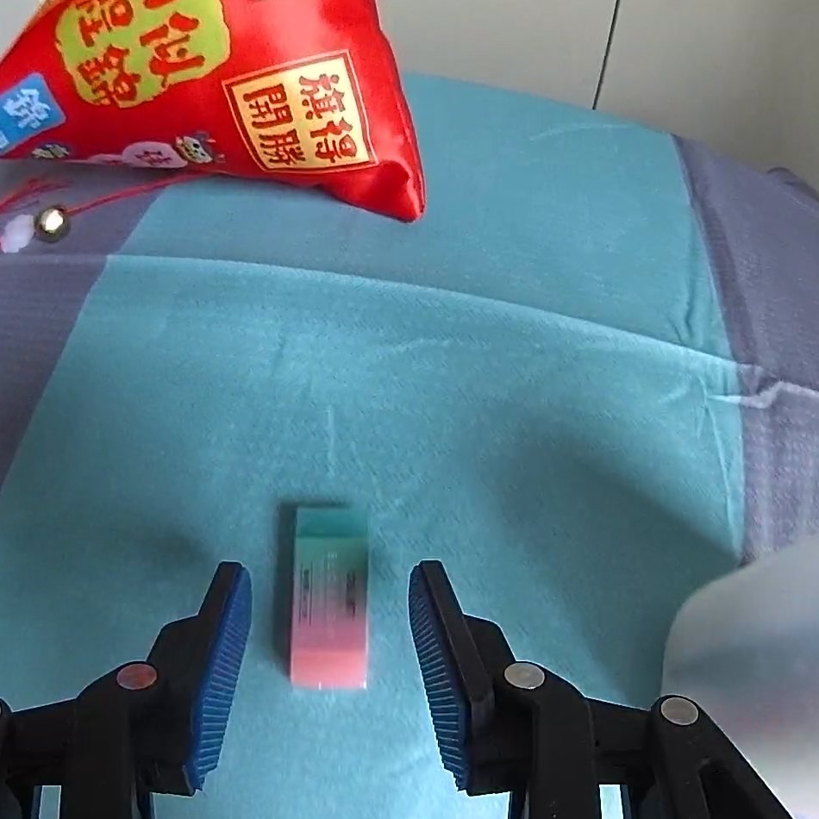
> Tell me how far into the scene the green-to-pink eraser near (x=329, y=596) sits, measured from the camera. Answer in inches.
5.1
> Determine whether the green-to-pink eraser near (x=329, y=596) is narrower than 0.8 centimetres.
No
